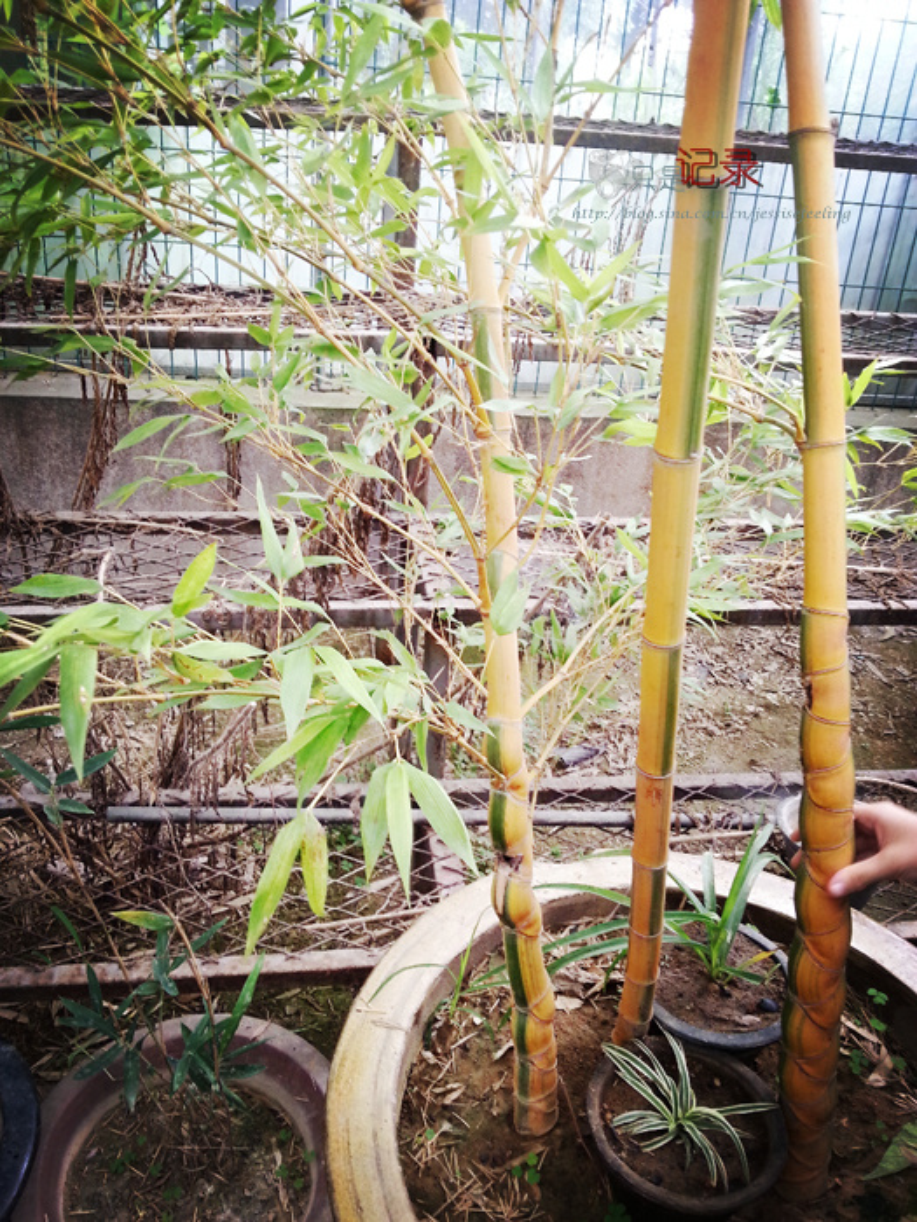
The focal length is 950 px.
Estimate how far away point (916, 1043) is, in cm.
89.2
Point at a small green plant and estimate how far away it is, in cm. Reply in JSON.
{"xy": [145, 1016], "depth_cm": 97.8}
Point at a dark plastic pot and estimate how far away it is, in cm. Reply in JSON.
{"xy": [669, 1194], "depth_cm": 76.1}
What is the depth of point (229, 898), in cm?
129.7
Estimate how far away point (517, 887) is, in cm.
75.2
